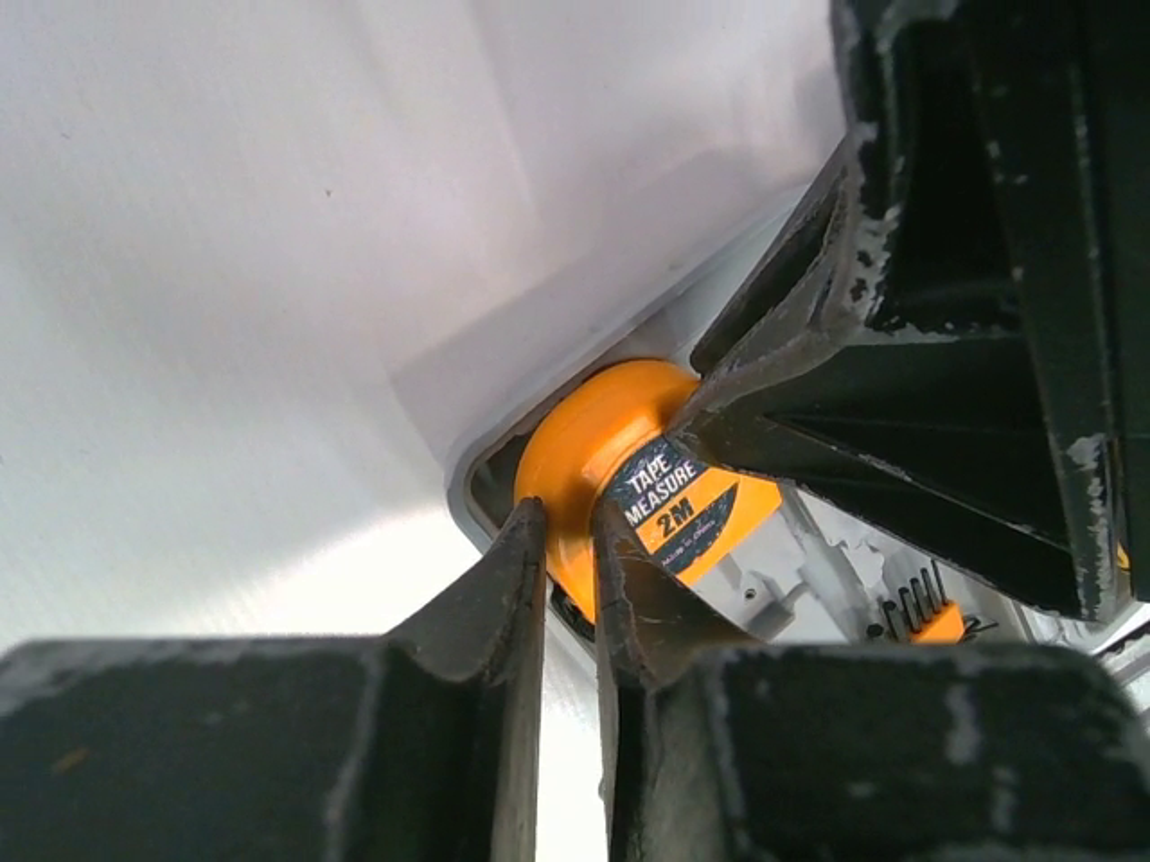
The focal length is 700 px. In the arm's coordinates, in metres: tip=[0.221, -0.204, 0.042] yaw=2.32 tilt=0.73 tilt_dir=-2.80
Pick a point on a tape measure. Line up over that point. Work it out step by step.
Tape measure: at (601, 444)
Spot straight below the gripper: (569, 519)
Gap right in the image ≈ 0.006 m
Gap up in the image ≈ 0.016 m
Image right, in the arm's axes = (cos(yaw), sin(yaw)) = (cos(2.32), sin(2.32)) = (-0.681, 0.732)
Image up, in the arm's axes = (-sin(yaw), cos(yaw)) = (-0.732, -0.681)
Move = gap right × image right + gap up × image up = 0.006 × (-0.681, 0.732) + 0.016 × (-0.732, -0.681) = (-0.016, -0.007) m
Target = tip + move = (0.221, -0.204) + (-0.016, -0.007) = (0.205, -0.211) m
Distance to move = √((-0.016)² + (-0.007)²) = 0.017 m
Lined up to begin with (within 0.02 m)? 0.017 < 0.02, so yes
